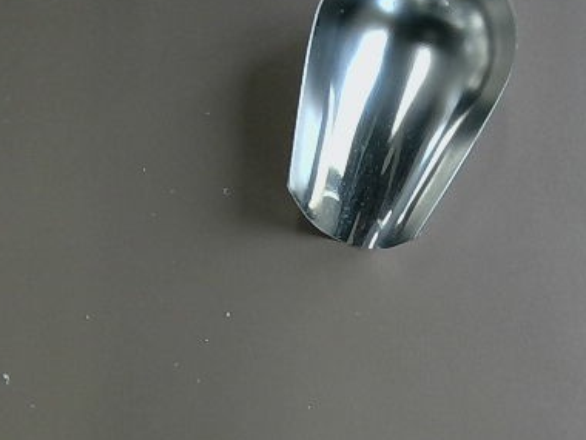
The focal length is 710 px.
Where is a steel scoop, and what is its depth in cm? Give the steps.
Position in the image: (410, 51)
Edge pixels: (311, 39), (506, 78)
Size in pixels = √((506 - 311)² + (78 - 39)²) = 199 px
Real size ≈ 9.5 cm
Distance from the camera = focal length × real size / size in pixels = 710 × 9.5 / 199 = 33.9 cm
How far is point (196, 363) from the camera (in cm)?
35.8
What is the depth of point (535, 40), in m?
0.381
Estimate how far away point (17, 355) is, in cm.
35.8
